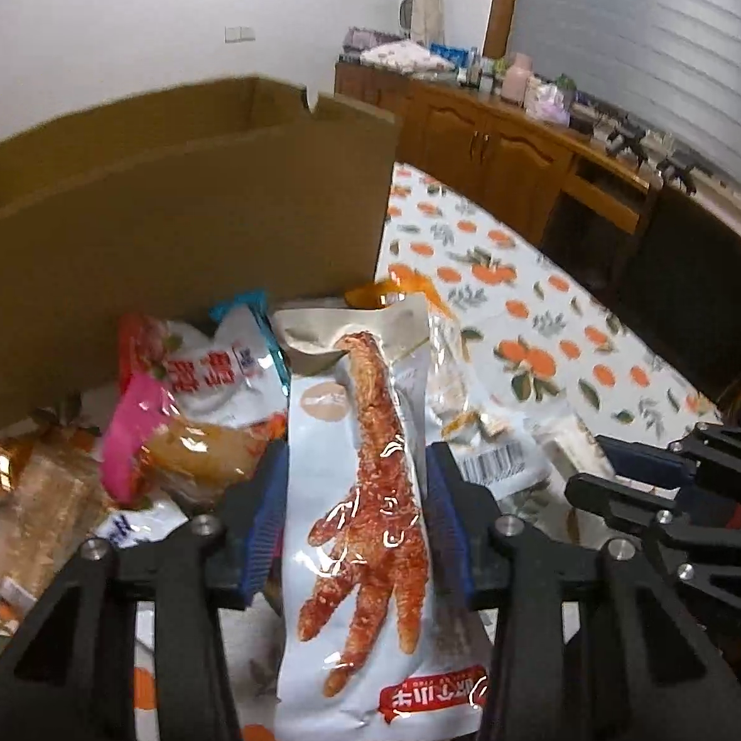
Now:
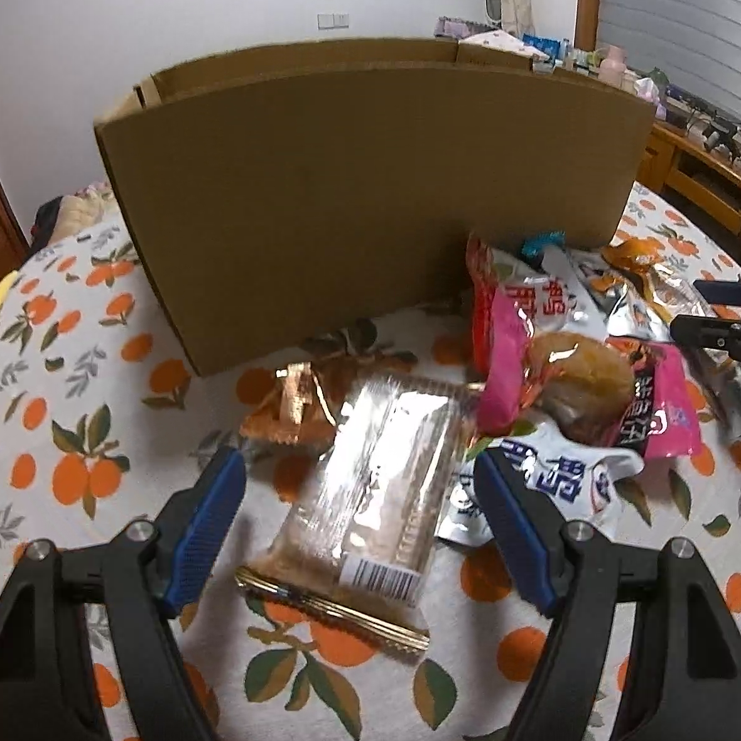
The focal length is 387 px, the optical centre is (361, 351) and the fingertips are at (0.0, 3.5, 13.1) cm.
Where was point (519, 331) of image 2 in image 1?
[136, 421]
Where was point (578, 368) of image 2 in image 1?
[171, 463]
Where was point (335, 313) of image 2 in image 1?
[60, 388]
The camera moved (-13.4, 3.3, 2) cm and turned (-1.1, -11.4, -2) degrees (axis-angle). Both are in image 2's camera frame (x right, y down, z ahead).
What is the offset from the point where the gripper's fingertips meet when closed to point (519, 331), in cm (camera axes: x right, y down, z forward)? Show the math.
Match in image 1: (136, 421)
Lens distortion: too large to triangulate
Estimated depth ~ 14.6 cm
Right of the camera ~ 6.3 cm
Down from the camera ~ -0.8 cm
Offset = (right, down, depth) - fingertips = (6.3, -0.8, 14.6) - (0.0, 3.5, 13.1) = (6.3, -4.3, 1.5) cm
Would closing now pinch that exact spot? no
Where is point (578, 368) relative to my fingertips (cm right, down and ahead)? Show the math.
Match in image 1: (171, 463)
Lens distortion: too large to triangulate
Estimated depth ~ 12.9 cm
Right of the camera ~ 8.2 cm
Down from the camera ~ 0.7 cm
Offset = (right, down, depth) - fingertips = (8.2, 0.7, 12.9) - (0.0, 3.5, 13.1) = (8.2, -2.8, -0.2) cm
Would closing now pinch that exact spot? no
